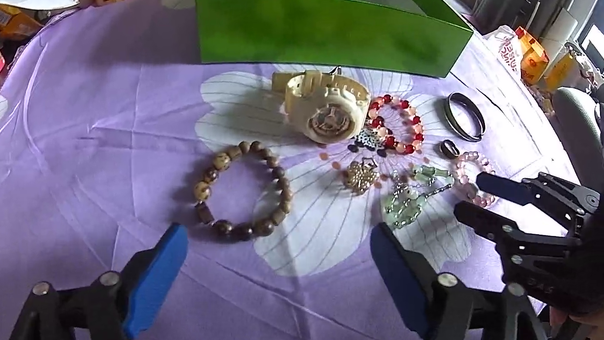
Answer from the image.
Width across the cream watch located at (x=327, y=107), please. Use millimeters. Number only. 60
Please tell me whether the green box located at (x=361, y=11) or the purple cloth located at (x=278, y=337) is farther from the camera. green box
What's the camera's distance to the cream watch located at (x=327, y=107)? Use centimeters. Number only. 17
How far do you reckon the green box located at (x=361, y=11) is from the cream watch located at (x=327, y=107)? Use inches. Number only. 4
